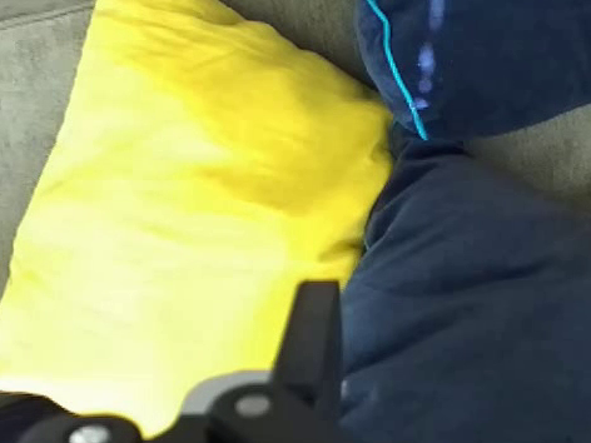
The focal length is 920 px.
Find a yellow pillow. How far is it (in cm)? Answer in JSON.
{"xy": [215, 173], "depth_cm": 73.6}
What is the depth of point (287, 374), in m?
0.127
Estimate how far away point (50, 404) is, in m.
0.913
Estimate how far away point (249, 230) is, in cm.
72.9
